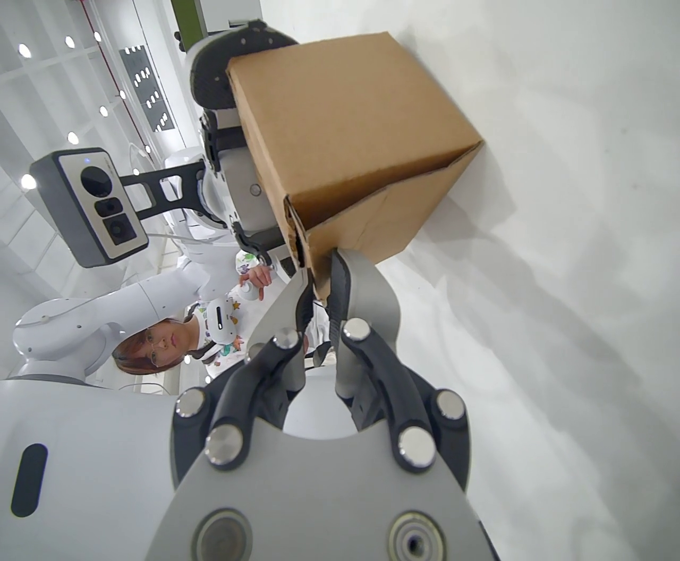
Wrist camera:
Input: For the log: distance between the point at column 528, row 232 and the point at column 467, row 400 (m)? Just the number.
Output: 0.124
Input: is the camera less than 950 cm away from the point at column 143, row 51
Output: Yes.
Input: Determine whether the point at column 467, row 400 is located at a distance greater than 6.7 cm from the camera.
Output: Yes.
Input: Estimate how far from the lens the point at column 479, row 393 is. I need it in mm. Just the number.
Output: 143
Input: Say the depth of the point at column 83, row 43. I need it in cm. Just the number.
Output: 433.9
